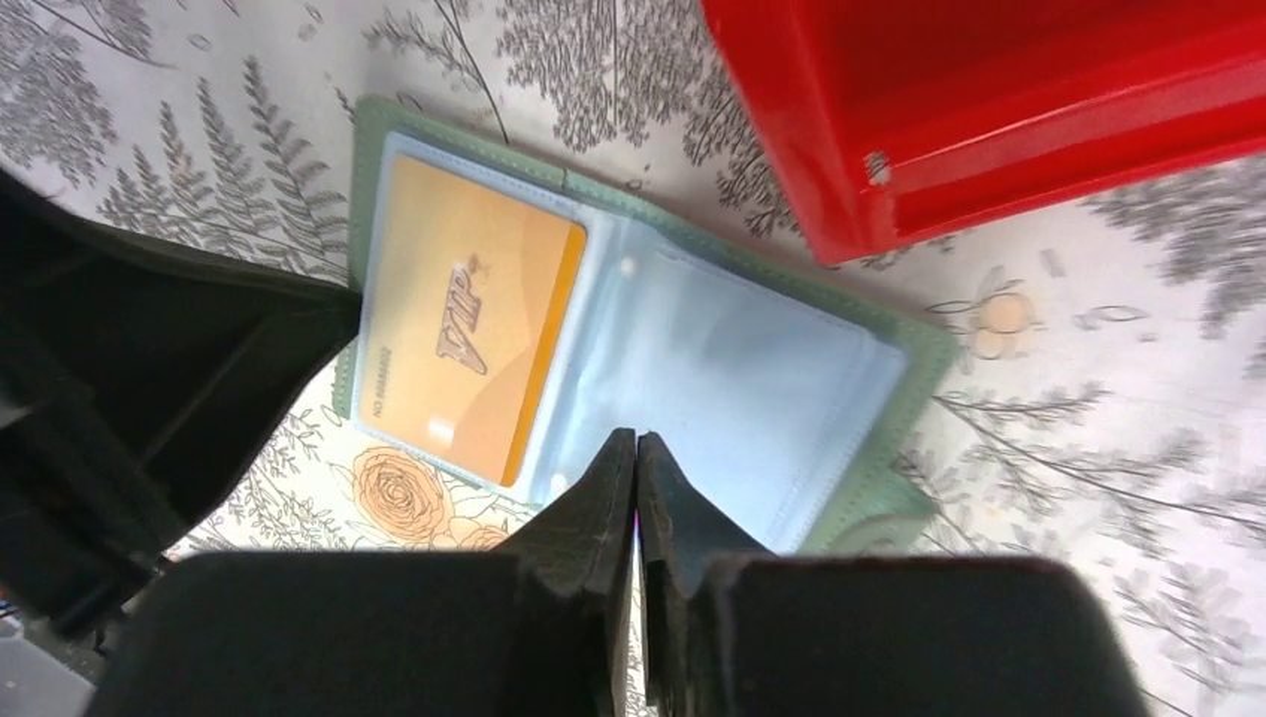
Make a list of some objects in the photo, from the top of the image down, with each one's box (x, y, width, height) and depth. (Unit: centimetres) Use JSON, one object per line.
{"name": "red plastic box", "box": [705, 0, 561, 264], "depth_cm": 10.0}
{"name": "green card holder", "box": [333, 97, 624, 457], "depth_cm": 16.9}
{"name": "gold VIP card", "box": [355, 157, 230, 330], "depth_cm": 17.2}

